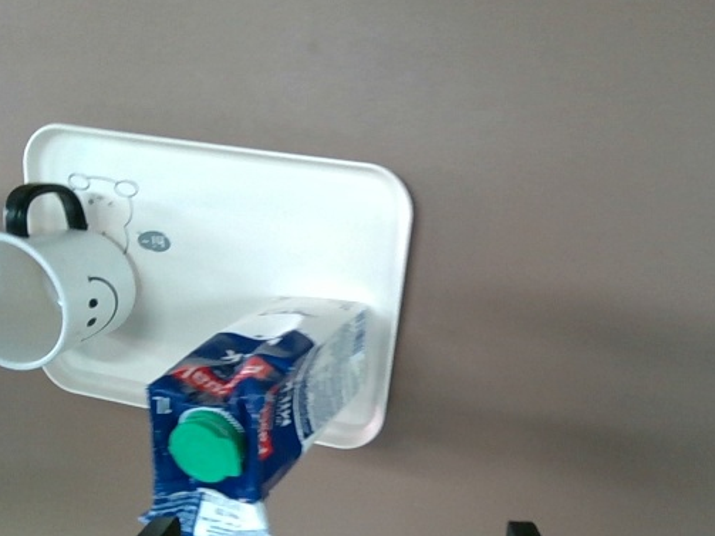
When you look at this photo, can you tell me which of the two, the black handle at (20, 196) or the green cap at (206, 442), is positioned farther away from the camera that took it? It's the black handle.
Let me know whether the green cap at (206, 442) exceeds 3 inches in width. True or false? False.
